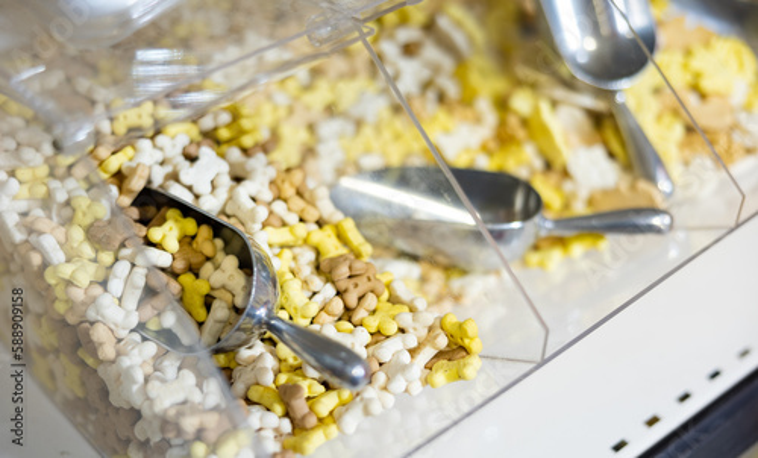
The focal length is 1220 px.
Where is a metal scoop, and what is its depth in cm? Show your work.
Pixel: (447, 222)
Endpoints: (335, 203), (669, 228)
Size in pixels = √((669 - 335)² + (228 - 203)²) = 335 px
Physical size ≈ 19.9 cm
Distance = focal length · physical size / size in pixels = 1220 · 19.9 / 335 = 72.5 cm
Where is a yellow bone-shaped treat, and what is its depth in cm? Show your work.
Pixel: (454, 370)
Endpoints: (426, 379), (481, 361)
Size in pixels = √((481 - 426)² + (379 - 361)²) = 58 px
Physical size ≈ 3.0 cm
Distance = focal length · physical size / size in pixels = 1220 · 3.0 / 58 = 63.1 cm
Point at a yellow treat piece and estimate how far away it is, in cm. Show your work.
Pixel: (548, 134)
Endpoints: (537, 100), (560, 170)
Size in pixels = √((560 - 537)² + (170 - 100)²) = 74 px
Physical size ≈ 4.9 cm
Distance = focal length · physical size / size in pixels = 1220 · 4.9 / 74 = 80.8 cm
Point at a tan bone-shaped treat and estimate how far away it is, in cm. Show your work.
Pixel: (352, 278)
Endpoints: (322, 260), (381, 294)
Size in pixels = √((381 - 322)² + (294 - 260)²) = 68 px
Physical size ≈ 3.8 cm
Distance = focal length · physical size / size in pixels = 1220 · 3.8 / 68 = 68.2 cm
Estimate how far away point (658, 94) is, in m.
0.823
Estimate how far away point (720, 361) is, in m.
0.716
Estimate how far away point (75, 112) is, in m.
0.631
